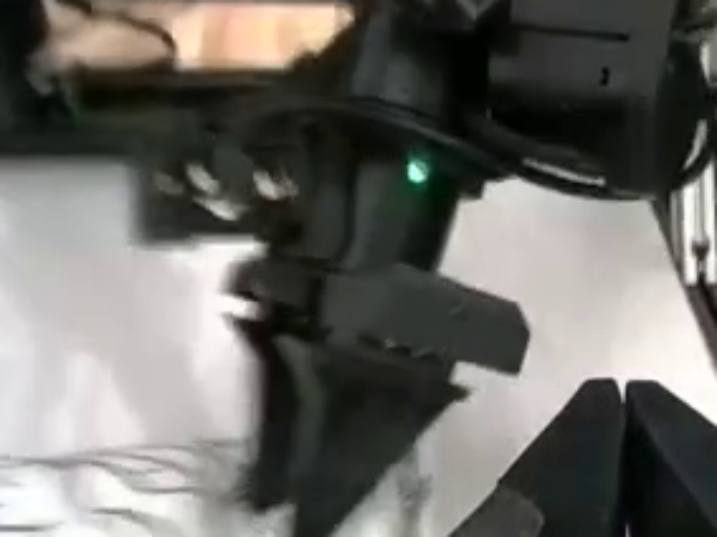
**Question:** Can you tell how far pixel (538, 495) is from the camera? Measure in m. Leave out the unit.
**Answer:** 0.070

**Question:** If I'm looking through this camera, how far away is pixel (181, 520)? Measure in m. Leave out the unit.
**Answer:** 0.344

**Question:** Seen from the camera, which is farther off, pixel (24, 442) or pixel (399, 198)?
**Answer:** pixel (24, 442)

